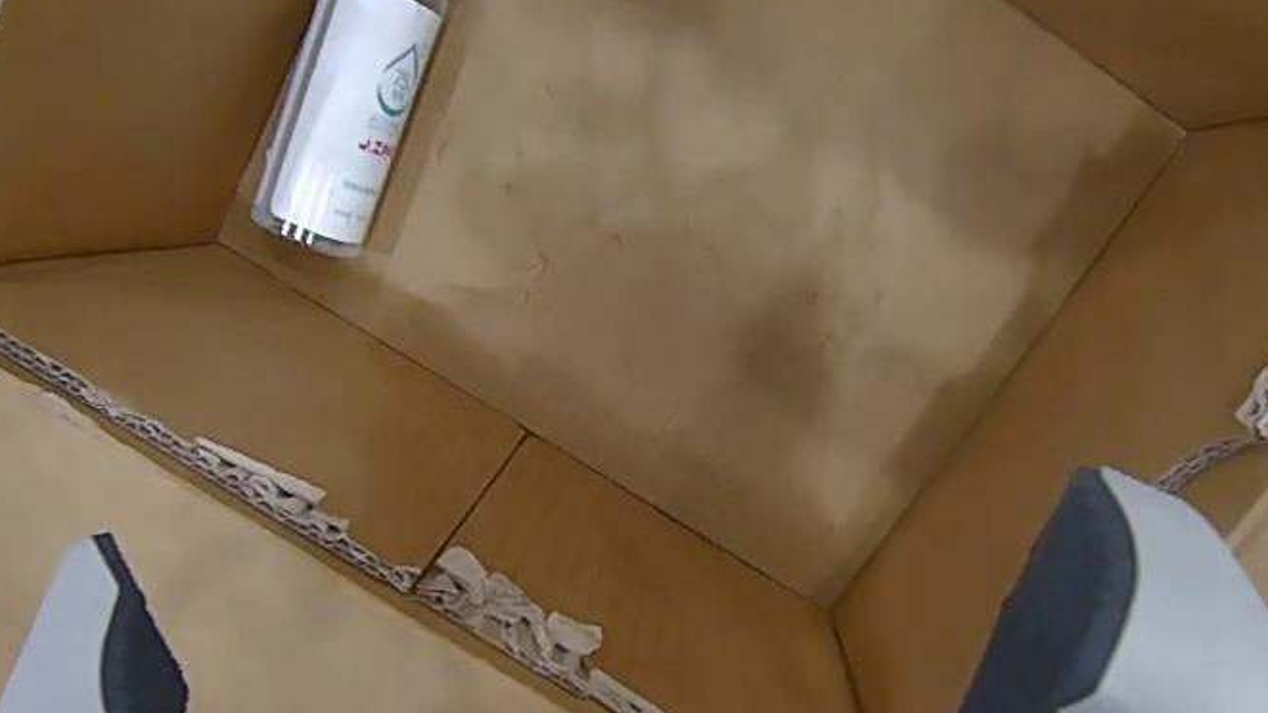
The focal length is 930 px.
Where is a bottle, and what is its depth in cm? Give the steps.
Position in the image: (355, 73)
Edges: (312, 14), (429, 55)
Span in pixels = √((429 − 312)² + (55 − 14)²) = 124 px
Physical span ≈ 4.0 cm
Depth = focal length × physical span ÷ span in pixels = 930 × 4.0 ÷ 124 = 30.0 cm
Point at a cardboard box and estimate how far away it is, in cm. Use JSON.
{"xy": [943, 87], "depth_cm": 32.0}
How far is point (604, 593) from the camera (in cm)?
27.9
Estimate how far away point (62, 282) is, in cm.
26.1
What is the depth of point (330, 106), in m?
0.310
